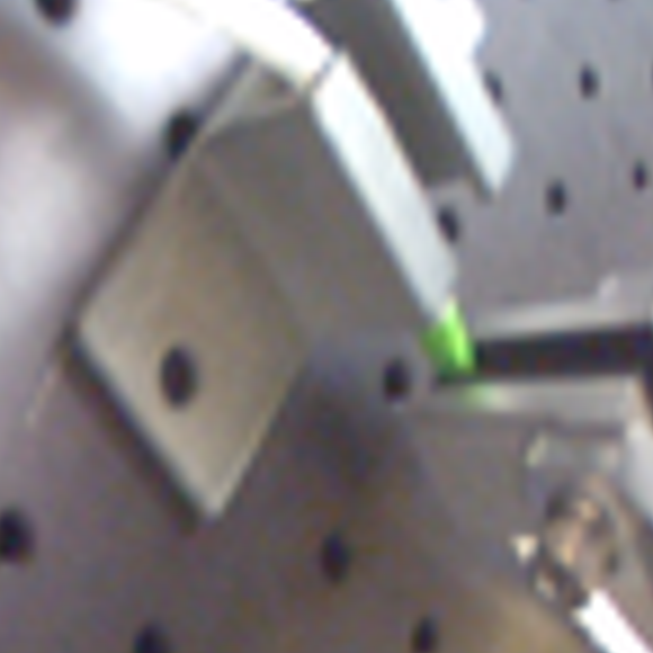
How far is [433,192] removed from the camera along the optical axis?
0.171 meters

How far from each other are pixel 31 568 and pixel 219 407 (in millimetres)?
32

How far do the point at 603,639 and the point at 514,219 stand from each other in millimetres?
72

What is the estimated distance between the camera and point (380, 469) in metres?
0.158

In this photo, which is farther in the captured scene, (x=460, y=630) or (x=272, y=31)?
(x=460, y=630)

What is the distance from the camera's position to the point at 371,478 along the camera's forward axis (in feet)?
0.513

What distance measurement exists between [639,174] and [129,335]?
0.466 feet

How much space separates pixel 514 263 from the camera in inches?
7.19

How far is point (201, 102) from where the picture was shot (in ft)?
0.449

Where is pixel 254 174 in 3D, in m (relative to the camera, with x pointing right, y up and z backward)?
(-0.010, 0.016, -0.128)

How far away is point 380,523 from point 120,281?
0.058 m

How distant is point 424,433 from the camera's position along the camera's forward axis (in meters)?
0.137

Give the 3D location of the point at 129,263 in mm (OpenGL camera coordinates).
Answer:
(-26, 6, -124)

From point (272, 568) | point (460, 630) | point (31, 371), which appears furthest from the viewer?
point (460, 630)

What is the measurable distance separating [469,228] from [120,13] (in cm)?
7.5

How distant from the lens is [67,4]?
0.420ft

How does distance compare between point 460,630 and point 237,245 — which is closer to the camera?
point 237,245

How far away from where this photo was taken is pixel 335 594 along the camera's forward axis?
0.495 feet

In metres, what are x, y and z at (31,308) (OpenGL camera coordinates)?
(-0.038, 0.002, -0.119)

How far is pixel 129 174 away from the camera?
0.129m

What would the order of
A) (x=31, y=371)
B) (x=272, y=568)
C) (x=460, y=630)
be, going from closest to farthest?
(x=31, y=371)
(x=272, y=568)
(x=460, y=630)
